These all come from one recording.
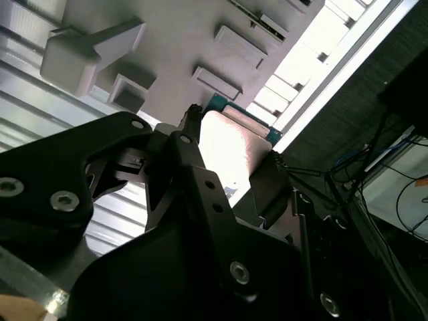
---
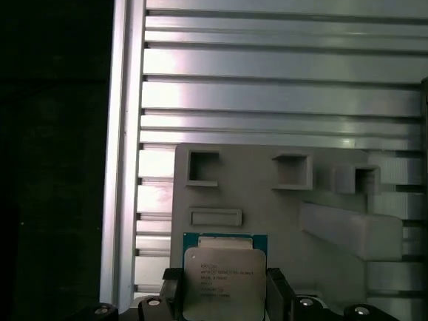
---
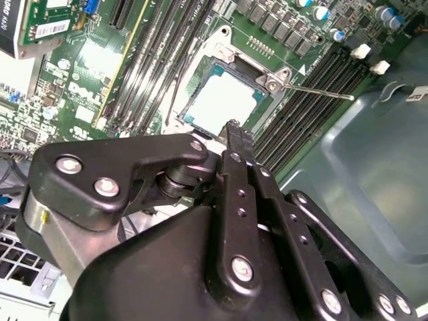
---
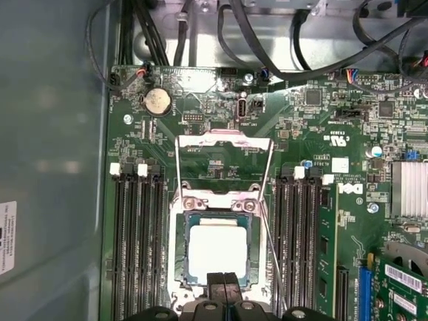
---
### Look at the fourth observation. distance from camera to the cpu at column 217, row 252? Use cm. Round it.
approximately 22 centimetres

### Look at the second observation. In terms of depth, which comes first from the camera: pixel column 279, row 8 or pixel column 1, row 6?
pixel column 279, row 8

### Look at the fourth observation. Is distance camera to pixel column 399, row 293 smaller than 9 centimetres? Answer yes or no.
no

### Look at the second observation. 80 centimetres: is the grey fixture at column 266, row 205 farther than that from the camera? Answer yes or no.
no

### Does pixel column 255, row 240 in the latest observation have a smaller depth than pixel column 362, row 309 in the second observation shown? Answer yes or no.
no

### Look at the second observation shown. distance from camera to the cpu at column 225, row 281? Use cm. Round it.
approximately 15 centimetres

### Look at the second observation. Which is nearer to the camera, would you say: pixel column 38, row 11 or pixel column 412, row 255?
pixel column 412, row 255

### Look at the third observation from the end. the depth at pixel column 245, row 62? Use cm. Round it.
approximately 35 centimetres

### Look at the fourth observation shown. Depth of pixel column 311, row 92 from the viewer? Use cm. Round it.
approximately 24 centimetres

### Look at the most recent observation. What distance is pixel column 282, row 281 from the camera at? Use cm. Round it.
approximately 23 centimetres

